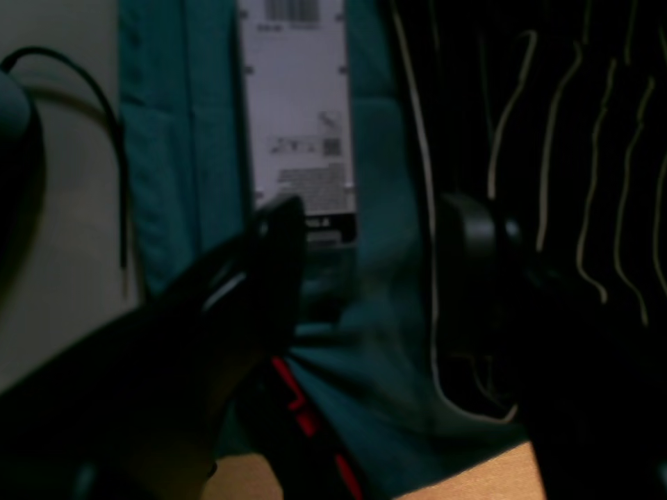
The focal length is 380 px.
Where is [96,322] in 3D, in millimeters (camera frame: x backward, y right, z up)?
(-185, -106, -33)

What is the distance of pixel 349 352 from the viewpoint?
19.5cm

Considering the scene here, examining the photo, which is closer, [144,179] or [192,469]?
[192,469]

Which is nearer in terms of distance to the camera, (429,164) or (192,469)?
(192,469)

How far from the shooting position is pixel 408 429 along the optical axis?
0.653ft

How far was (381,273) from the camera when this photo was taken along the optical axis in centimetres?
19.5

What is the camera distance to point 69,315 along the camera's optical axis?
0.184 m

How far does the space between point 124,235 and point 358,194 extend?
10.9 centimetres

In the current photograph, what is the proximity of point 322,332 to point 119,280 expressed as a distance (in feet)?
0.314

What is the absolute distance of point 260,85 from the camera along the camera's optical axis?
6.73 inches

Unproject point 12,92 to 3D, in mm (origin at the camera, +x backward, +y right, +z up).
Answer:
(-167, -127, 63)

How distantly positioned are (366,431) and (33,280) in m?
0.170

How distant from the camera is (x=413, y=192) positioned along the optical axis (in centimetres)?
19.5

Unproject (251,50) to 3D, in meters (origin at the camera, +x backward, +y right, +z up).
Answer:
(-0.170, -0.035, 0.087)

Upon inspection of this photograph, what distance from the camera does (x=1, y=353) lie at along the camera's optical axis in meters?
0.184

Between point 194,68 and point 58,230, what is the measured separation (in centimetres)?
9.4

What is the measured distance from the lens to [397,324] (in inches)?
7.77

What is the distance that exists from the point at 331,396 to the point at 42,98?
0.619 feet

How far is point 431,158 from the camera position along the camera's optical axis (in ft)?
0.638

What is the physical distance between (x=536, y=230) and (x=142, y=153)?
19.4 centimetres
